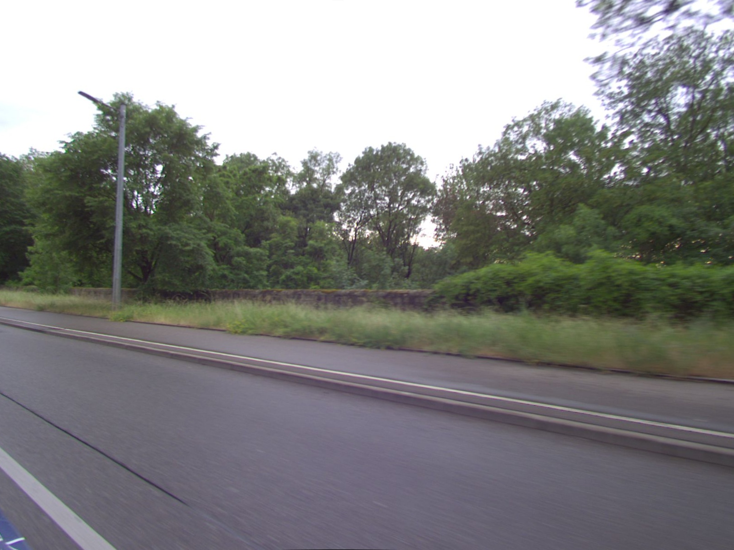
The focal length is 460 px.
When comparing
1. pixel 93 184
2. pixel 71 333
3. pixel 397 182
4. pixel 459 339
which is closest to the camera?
pixel 459 339

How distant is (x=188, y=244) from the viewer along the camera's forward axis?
19.6m

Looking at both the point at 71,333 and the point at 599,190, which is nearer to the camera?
the point at 71,333

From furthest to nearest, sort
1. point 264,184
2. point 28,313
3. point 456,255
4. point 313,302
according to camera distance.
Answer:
point 264,184
point 456,255
point 28,313
point 313,302

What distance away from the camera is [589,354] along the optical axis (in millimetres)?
7200

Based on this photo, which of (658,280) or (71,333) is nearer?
(658,280)

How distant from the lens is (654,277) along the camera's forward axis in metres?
10.7

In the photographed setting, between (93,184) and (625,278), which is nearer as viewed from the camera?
(625,278)

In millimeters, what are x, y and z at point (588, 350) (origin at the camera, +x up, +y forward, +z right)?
(-1110, 7146, 3351)

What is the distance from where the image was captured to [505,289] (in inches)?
495

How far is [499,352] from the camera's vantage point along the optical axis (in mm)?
8058

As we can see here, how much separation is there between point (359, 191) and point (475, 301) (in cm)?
3073

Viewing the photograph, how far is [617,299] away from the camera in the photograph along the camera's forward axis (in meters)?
11.0

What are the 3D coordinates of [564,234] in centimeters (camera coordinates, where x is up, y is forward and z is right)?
(176, 2114, 883)

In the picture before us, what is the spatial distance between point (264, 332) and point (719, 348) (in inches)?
355

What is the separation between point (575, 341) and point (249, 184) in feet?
111

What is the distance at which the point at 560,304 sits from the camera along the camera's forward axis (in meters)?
11.9

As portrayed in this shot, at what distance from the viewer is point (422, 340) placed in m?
8.92

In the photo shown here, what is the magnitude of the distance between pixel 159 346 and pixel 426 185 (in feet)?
112

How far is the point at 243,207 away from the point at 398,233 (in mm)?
20054

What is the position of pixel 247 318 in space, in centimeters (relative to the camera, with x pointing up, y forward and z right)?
(-119, 1273, -337)

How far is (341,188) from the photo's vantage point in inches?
1880

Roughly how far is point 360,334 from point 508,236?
97.0 ft
